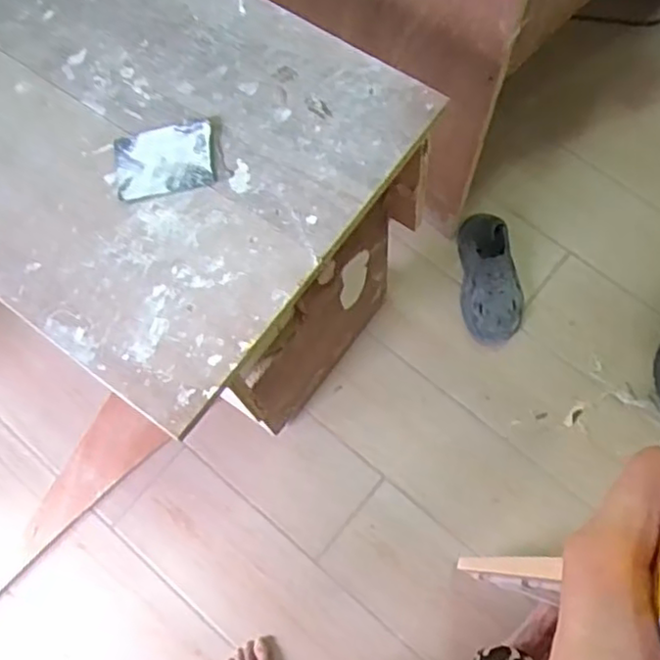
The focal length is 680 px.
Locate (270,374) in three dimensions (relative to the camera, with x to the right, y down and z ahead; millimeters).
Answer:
(-88, 66, 1005)

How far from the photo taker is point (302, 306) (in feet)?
3.167

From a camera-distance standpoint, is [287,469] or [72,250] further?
[287,469]

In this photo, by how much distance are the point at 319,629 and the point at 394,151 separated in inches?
33.22

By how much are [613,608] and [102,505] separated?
1.202 metres

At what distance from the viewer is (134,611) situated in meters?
1.208

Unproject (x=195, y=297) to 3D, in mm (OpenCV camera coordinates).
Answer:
(-141, -34, 714)

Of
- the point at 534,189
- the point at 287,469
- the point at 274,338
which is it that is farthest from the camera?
the point at 534,189

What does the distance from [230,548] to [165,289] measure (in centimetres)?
67.5

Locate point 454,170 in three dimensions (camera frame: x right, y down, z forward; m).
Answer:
(0.225, -0.287, 1.228)

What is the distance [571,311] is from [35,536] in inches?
42.72

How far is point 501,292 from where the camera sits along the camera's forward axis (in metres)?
1.309

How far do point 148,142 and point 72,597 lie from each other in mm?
848

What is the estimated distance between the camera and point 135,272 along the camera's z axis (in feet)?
2.389

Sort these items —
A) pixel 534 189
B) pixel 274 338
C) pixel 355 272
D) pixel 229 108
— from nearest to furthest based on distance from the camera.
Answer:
1. pixel 229 108
2. pixel 274 338
3. pixel 355 272
4. pixel 534 189

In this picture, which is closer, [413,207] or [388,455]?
[413,207]

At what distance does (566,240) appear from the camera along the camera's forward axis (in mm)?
1406

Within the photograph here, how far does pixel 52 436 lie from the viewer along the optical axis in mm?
1383

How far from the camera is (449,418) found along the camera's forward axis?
51.26 inches

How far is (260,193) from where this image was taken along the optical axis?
749 mm

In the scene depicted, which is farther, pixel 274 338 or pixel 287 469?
pixel 287 469

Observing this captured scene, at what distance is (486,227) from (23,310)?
914 mm

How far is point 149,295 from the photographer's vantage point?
714 mm
